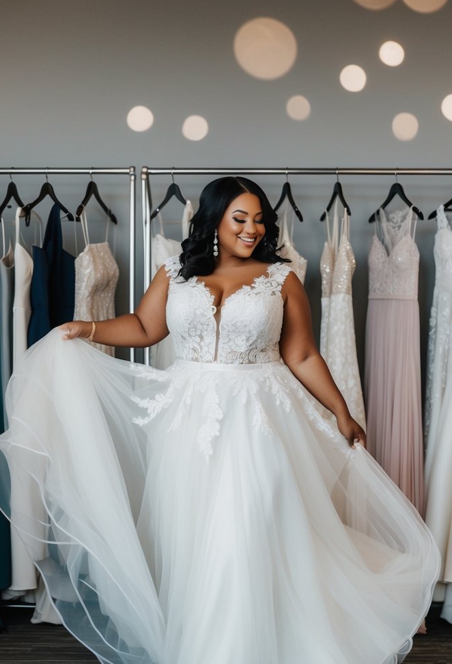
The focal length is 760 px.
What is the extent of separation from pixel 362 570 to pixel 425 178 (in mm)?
2261

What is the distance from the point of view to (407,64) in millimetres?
3997

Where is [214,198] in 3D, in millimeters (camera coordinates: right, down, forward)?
(-41, -485, 2791)

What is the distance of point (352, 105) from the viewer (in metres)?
3.99

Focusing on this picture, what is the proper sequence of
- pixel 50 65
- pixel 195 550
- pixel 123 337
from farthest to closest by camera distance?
1. pixel 50 65
2. pixel 123 337
3. pixel 195 550

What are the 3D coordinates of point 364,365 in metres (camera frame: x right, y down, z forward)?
(0.71, 0.17, 3.91)

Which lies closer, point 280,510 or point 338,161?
point 280,510

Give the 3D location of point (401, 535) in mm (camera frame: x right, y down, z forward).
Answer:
(608, 705, 2615)

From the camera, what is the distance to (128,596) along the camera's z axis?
2.34m

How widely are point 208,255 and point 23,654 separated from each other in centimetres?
179

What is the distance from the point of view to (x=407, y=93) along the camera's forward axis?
400 cm

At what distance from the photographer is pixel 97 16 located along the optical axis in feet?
12.8

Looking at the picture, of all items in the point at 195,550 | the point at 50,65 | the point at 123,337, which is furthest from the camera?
the point at 50,65

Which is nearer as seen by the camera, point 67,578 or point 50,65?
point 67,578

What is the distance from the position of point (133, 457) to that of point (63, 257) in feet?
4.03

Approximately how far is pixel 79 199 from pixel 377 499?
222 centimetres

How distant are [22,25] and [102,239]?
1.14m

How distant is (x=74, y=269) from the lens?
3526 millimetres

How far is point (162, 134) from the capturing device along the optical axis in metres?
3.93

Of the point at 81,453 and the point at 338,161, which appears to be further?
the point at 338,161

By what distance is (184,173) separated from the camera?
138 inches

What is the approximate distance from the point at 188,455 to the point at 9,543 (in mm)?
1331

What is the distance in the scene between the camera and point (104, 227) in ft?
12.9
